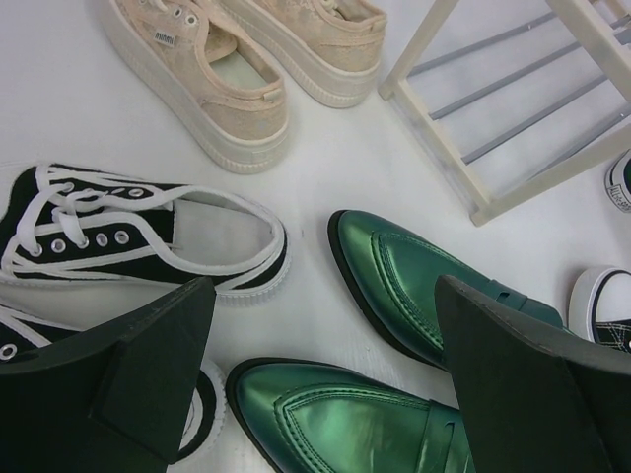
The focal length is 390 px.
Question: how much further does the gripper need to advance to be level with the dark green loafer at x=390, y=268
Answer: Around 9.6 centimeters forward.

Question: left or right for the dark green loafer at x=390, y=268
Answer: Right.

